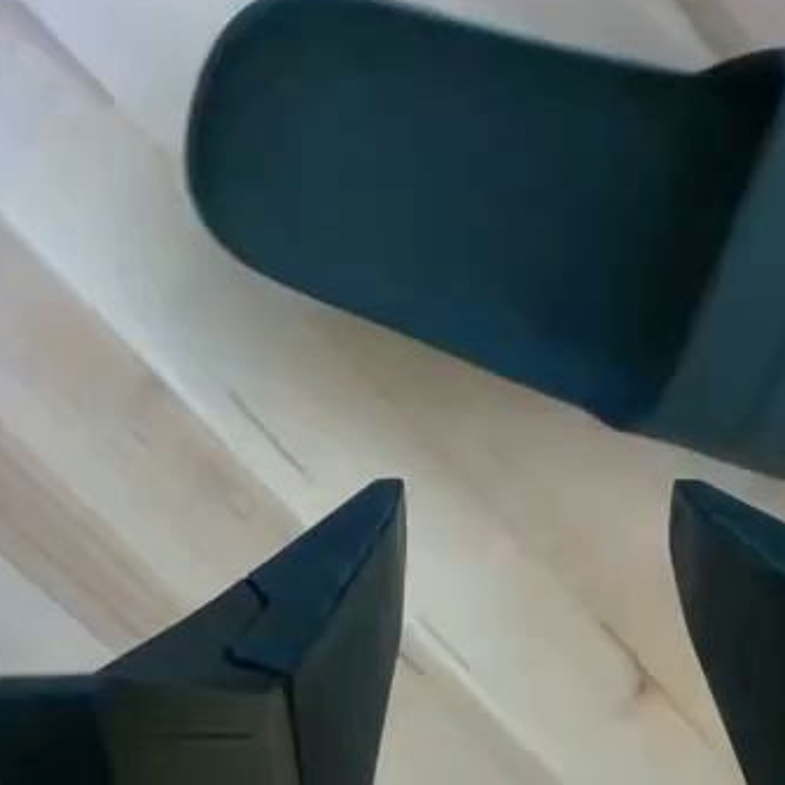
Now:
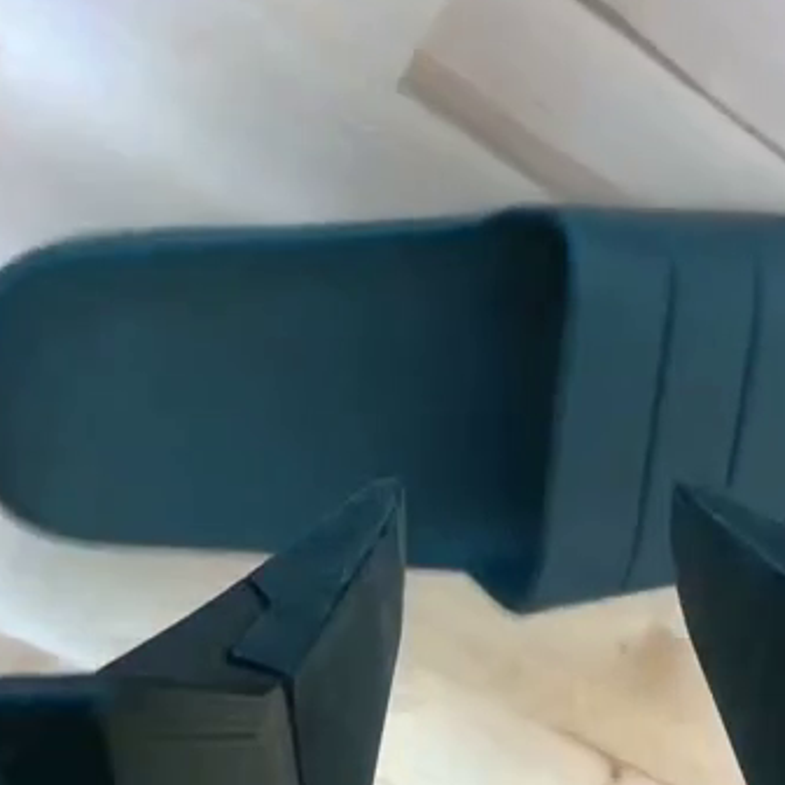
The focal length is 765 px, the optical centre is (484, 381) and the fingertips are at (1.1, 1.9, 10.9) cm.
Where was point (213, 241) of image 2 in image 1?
[465, 29]
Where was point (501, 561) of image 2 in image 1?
[623, 400]
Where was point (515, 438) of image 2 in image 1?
[667, 293]
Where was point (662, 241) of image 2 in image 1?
out of view
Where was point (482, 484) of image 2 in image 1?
[624, 329]
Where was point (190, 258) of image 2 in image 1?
[440, 37]
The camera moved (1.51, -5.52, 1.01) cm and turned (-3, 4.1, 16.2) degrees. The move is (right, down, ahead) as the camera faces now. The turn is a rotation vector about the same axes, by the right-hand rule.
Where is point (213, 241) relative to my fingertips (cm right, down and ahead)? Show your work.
In image 1: (465, 29)
Lens distortion: small
Without the rotation = (465, 29) rotated by (3, -4.1, -16.2) degrees = (303, 4)
Parallax in y = 4 - 241 = -237 px
Pixels from centre = 4 - 381 = -377 px
Depth = (focal length * move down - pixels from centre * move ahead) / parallax = (765 * (-5.52) - (-377) * 1.01) / (-237) = (-4222.8 - (-380.77)) / (-237) = -3842.03 / (-237) = 16.2 cm
Right of the camera = (x - centre x) * depth / focal length = (213 - 484) * 16.2 / 765 = -5.7 cm
Down from the camera = (y - centre y) * depth / focal length = (241 - 381) * 16.2 / 765 = -3.0 cm
Offset = (right, down, depth) - fingertips = (-5.7, -3.0, 16.2) - (1.1, 1.9, 10.9) = (-6.8, -4.9, 5.3) cm
Would the fingertips close on that exact spot? no
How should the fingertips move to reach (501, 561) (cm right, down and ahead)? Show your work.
In image 1: (623, 400)
Lens distortion: small
Without the rotation = (623, 400) rotated by (3, -4.1, -16.2) degrees = (562, 329)
Parallax in y = 329 - 561 = -232 px
Pixels from centre = 329 - 381 = -52 px
Depth = (focal length * move down - pixels from centre * move ahead) / parallax = (765 * (-5.52) - (-52) * 1.01) / (-232) = (-4222.8 - (-52.52)) / (-232) = -4170.28 / (-232) = 18.0 cm
Right of the camera = (x - centre x) * depth / focal length = (501 - 484) * 18.0 / 765 = 0.4 cm
Down from the camera = (y - centre y) * depth / focal length = (561 - 381) * 18.0 / 765 = 4.2 cm
Offset = (right, down, depth) - fingertips = (0.4, 4.2, 18.0) - (1.1, 1.9, 10.9) = (-0.7, 2.3, 7.1) cm
Would the fingertips close on that exact spot? no
